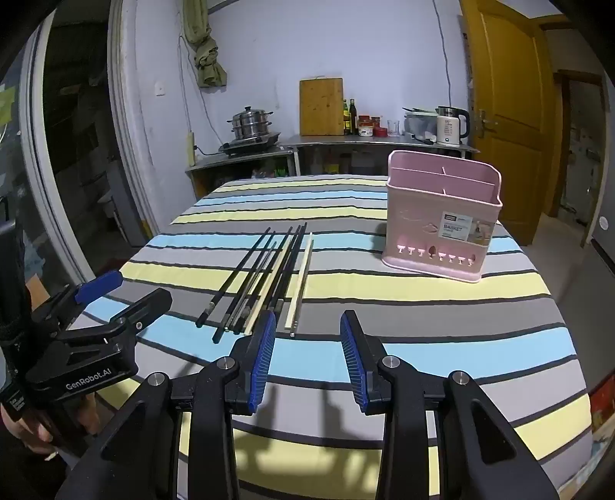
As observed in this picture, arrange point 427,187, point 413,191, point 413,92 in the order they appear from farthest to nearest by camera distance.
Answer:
1. point 413,92
2. point 427,187
3. point 413,191

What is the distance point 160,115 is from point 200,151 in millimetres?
454

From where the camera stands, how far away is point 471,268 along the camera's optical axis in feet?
0.817

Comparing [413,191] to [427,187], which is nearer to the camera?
[413,191]

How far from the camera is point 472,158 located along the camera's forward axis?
110.5 cm

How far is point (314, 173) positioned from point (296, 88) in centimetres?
67.2

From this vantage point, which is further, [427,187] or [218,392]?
[427,187]

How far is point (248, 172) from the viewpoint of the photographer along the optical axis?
148.8 centimetres

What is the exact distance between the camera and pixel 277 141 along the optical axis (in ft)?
5.098

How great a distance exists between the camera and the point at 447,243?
24.9cm

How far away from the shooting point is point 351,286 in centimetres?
27.8

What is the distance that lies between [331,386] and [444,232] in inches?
8.20

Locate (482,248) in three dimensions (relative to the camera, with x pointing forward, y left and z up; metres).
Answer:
(0.227, -0.214, 0.012)

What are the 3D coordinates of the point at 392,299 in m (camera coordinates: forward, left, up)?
(0.251, -0.097, -0.047)

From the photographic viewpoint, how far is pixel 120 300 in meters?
0.294

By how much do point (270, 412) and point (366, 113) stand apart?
1.747 m

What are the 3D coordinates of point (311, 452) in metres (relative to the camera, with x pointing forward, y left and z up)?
(0.131, -0.004, -0.144)

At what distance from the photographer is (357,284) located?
0.279m

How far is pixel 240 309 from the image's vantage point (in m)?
0.267

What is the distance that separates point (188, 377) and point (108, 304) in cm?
36.3

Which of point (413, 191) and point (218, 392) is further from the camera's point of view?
point (413, 191)

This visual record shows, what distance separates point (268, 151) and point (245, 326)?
1256 mm

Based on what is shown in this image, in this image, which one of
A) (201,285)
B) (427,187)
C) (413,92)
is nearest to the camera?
(427,187)
